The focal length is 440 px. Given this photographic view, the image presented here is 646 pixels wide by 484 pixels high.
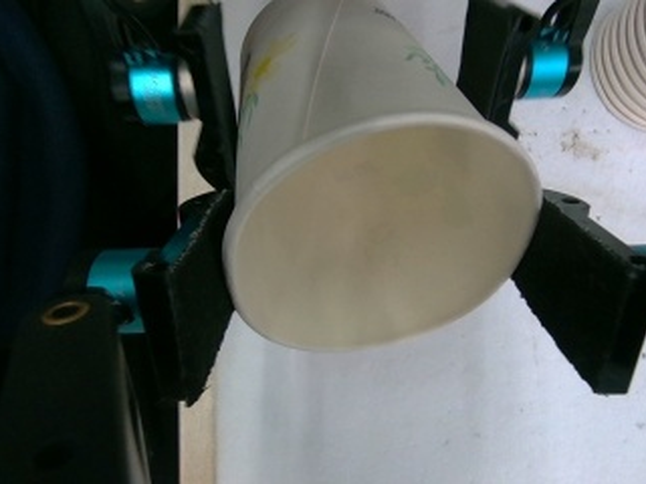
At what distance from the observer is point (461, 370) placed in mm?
193

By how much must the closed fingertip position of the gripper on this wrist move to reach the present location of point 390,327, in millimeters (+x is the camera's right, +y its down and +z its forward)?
(3, 15, -5)

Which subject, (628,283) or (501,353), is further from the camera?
(501,353)

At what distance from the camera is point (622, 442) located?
7.69 inches

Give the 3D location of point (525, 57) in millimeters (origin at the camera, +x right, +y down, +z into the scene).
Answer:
(47, -43, 100)

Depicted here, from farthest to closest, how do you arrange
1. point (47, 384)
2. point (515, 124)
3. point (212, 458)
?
point (515, 124), point (212, 458), point (47, 384)

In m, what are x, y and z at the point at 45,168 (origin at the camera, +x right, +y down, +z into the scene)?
(-0.160, -0.043, 0.259)

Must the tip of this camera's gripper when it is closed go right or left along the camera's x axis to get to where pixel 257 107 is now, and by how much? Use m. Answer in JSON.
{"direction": "left", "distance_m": 0.027}

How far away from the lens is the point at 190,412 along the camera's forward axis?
0.594ft

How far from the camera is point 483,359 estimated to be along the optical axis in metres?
0.19

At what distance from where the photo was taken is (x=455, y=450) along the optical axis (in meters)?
0.19

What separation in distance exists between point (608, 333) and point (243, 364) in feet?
0.47

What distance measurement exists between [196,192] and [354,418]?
4.65 inches

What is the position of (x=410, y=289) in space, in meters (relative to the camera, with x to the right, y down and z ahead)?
(0.021, 0.011, 0.105)

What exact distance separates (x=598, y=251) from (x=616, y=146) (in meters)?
0.18

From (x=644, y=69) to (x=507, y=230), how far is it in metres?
0.17

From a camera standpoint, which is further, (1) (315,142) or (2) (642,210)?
(2) (642,210)

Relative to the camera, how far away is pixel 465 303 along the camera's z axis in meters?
0.10

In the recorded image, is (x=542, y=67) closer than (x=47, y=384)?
No

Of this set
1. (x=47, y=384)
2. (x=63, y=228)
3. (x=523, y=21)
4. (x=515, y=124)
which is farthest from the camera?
(x=63, y=228)

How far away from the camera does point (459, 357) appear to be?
0.19 metres

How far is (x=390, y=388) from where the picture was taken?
0.19 meters

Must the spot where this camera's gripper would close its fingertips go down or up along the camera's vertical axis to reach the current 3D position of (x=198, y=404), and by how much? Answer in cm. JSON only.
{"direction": "down", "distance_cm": 6.0}

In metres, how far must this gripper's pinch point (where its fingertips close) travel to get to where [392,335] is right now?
0.02

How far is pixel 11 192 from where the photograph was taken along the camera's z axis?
0.24m
